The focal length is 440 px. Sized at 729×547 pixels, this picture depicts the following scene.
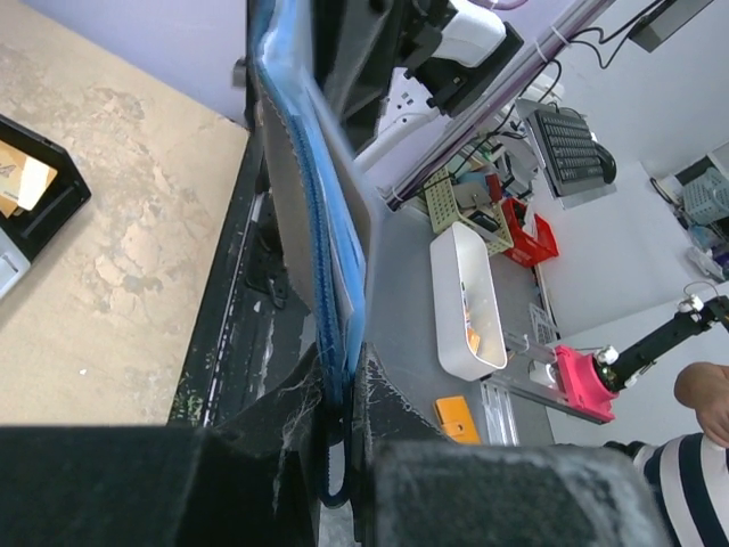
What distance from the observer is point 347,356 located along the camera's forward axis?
10.5 cm

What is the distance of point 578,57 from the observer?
7.495 feet

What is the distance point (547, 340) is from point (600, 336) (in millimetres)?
333

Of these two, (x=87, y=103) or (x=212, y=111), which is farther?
(x=212, y=111)

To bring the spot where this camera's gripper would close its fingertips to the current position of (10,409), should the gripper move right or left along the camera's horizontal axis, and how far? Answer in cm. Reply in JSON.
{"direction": "left", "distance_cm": 33.0}

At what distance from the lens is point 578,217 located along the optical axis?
3.231 metres

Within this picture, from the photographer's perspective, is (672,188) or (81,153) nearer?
(81,153)

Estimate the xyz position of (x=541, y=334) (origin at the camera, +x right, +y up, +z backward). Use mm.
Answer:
(1129, -376, -2912)

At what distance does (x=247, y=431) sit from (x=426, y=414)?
698 mm

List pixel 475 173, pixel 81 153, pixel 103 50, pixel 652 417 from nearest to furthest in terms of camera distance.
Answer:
pixel 81 153, pixel 103 50, pixel 475 173, pixel 652 417

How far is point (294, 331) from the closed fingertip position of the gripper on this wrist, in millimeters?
521

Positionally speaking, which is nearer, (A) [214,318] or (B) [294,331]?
(A) [214,318]

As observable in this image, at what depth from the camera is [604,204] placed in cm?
306.6

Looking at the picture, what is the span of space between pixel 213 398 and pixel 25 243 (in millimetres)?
260

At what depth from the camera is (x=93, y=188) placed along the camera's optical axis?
58.2 cm

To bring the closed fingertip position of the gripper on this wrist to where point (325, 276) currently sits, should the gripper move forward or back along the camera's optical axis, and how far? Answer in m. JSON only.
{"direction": "back", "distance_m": 0.048}

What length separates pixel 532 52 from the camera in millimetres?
742

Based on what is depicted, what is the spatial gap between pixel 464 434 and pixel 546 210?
3.117 meters

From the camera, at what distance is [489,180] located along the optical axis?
1.185 m

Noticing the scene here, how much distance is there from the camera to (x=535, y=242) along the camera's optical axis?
10.473ft

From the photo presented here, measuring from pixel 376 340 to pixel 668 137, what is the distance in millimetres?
2797

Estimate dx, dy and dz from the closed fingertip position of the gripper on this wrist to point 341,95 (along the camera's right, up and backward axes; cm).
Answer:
(-0.3, 9.7, -2.6)

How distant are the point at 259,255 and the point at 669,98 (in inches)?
107.58

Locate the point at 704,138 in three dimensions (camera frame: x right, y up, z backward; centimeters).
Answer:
(202.6, 84.2, -265.4)

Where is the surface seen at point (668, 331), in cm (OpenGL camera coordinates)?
(63.6, -11.4, -93.6)

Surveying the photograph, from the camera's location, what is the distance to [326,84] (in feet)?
0.558

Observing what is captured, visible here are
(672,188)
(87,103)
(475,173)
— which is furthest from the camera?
(672,188)
